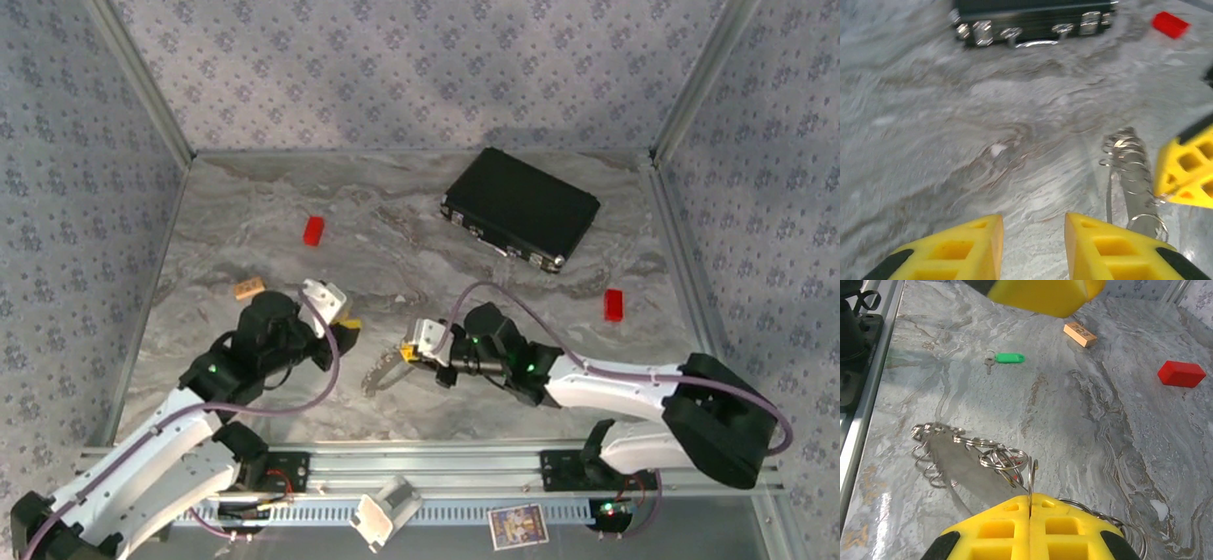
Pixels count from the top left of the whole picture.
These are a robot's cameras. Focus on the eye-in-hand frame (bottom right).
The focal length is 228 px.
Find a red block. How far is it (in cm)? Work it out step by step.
Pixel: (1181, 373)
Edges: (1180, 386), (1182, 362)
Size in the image = sqrt((1182 - 1180)**2 + (386 - 362)**2) = 24 px
Real size ~ 3.9 cm
Distance from the camera = focal length * real size / size in the image = 228 * 3.9 / 24 = 37.0 cm
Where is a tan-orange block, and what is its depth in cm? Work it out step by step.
Pixel: (1080, 334)
Edges: (1067, 324), (1093, 344)
Size in the image = sqrt((1093 - 1067)**2 + (344 - 324)**2) = 33 px
Real size ~ 6.3 cm
Distance from the camera = focal length * real size / size in the image = 228 * 6.3 / 33 = 43.5 cm
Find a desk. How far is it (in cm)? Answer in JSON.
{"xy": [1085, 420], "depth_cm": 30.0}
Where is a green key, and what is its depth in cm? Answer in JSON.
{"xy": [1006, 357], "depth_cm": 35.2}
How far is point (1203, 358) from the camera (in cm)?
46.6
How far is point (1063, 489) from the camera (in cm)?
23.4
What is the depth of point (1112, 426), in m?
0.301
